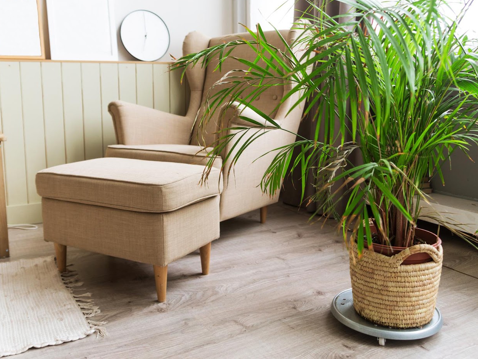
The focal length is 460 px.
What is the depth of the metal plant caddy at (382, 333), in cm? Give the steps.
Opposite edges: (330, 305), (440, 329)
Actual size ≈ 29.5 cm
Apparent size = sqrt((440 - 330)^2 + (329 - 305)^2) = 113 px
Depth = focal length * actual size / apparent size = 460 * 29.5 / 113 = 120.1 cm
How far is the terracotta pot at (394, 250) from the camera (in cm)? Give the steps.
Opposite edges: (372, 243), (439, 247)
Actual size ≈ 17.2 cm
Apparent size = sqrt((439 - 372)^2 + (247 - 243)^2) = 67 px
Depth = focal length * actual size / apparent size = 460 * 17.2 / 67 = 118.1 cm
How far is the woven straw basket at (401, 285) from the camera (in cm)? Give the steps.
Opposite edges: (350, 280), (440, 280)
Actual size ≈ 23.1 cm
Apparent size = 440 - 350 = 90 px
Depth = focal length * actual size / apparent size = 460 * 23.1 / 90 = 118.1 cm
